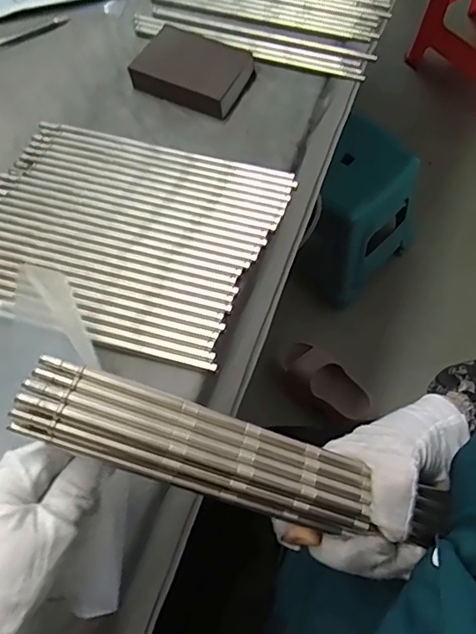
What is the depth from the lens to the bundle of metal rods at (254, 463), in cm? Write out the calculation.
Edges: (20, 390), (443, 529)
Real size across the view ≈ 22.9 cm
Size in pixels = √((443 - 20)² + (529 - 390)²) = 445 px
Focal length ≈ 510 px
Distance = focal length · real size / size in pixels = 510 · 22.9 / 445 = 26.2 cm
